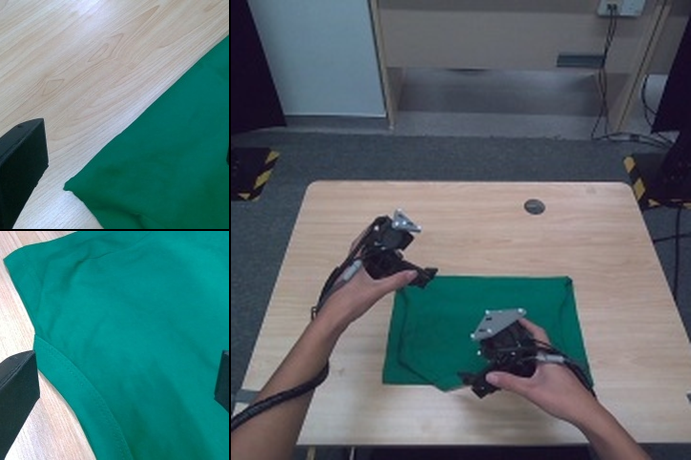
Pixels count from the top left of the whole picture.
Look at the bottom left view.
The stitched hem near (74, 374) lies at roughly 0.146 meters from the camera.
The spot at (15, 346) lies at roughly 0.155 meters from the camera.
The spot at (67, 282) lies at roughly 0.178 meters from the camera.
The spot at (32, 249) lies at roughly 0.191 meters from the camera.
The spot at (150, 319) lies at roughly 0.164 meters from the camera.
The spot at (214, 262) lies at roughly 0.187 meters from the camera.
